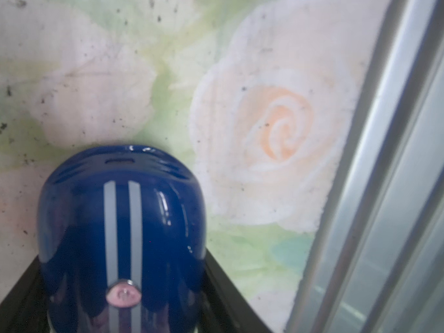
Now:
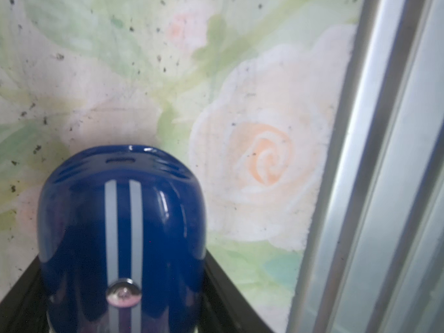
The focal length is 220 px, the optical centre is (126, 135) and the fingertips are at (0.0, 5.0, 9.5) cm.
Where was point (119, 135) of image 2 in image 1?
[104, 107]
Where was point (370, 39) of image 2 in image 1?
out of view
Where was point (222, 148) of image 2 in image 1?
[230, 119]
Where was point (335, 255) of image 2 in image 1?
[348, 235]
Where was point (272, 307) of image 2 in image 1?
[277, 291]
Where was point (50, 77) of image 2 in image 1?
[10, 32]
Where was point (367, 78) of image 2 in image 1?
[408, 24]
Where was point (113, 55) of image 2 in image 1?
[91, 0]
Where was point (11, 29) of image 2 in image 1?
out of view
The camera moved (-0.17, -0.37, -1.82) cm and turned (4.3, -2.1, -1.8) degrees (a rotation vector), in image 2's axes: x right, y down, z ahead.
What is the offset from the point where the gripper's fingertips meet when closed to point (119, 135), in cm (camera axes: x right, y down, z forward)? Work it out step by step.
In image 1: (104, 107)
Lens distortion: small, but non-square pixels can throw off triangulation
Depth ≈ 9.7 cm
Right of the camera = (x - centre x) * depth / focal length = (119 - 126) * 9.7 / 220 = -0.3 cm
Down from the camera = (y - centre y) * depth / focal length = (135 - 135) * 9.7 / 220 = 0.0 cm
Offset = (right, down, depth) - fingertips = (-0.3, 0.0, 9.7) - (0.0, 5.0, 9.5) = (-0.3, -5.0, 0.2) cm
Between the fingers? no
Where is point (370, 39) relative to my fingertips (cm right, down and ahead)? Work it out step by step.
In image 1: out of view, so can't triangulate
Depth ≈ 8.5 cm
Right of the camera ≈ 9.5 cm
Down from the camera ≈ -3.5 cm
Offset = (right, down, depth) - fingertips = (9.5, -3.5, 8.5) - (0.0, 5.0, 9.5) = (9.5, -8.5, -1.0) cm
Between the fingers? no
